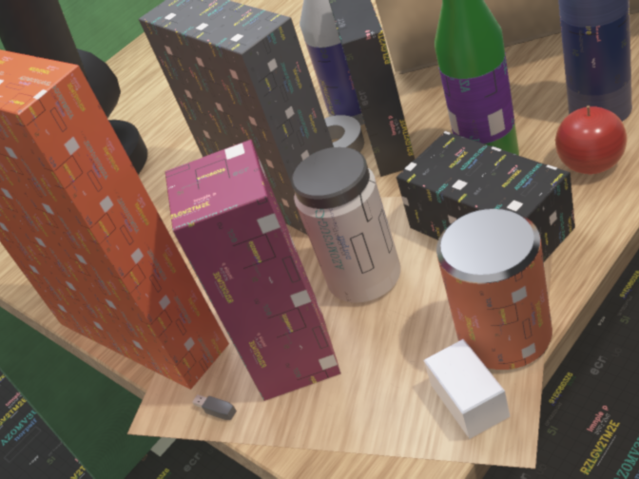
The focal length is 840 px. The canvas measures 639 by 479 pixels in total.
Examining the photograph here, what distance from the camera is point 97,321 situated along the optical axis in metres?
0.753

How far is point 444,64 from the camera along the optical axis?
753mm

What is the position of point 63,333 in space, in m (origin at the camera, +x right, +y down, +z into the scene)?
(-0.254, 0.093, 0.829)

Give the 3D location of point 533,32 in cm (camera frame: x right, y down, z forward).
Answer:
(24.2, -23.3, 95.5)

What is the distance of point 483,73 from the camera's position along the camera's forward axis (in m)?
0.746

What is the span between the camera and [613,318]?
1.471m

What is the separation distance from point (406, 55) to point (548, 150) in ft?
0.705

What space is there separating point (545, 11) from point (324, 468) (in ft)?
1.826

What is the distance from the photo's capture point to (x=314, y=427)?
668 millimetres

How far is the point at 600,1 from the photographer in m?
0.736

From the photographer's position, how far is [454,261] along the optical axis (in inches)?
23.72

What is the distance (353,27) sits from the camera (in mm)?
776

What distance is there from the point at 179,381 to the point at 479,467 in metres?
0.269

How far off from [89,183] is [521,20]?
21.50 inches

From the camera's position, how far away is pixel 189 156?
991mm

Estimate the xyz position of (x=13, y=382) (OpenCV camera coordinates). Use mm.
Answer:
(-465, 217, 1267)

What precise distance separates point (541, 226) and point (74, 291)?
0.402m
